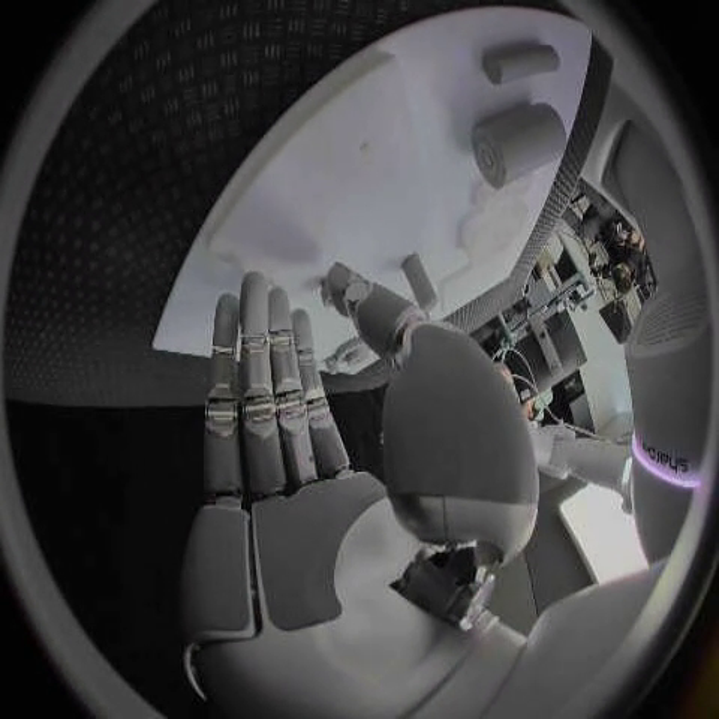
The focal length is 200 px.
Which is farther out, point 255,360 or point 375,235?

Point 375,235

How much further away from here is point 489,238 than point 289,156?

12.0 cm

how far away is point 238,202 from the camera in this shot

7.6 cm

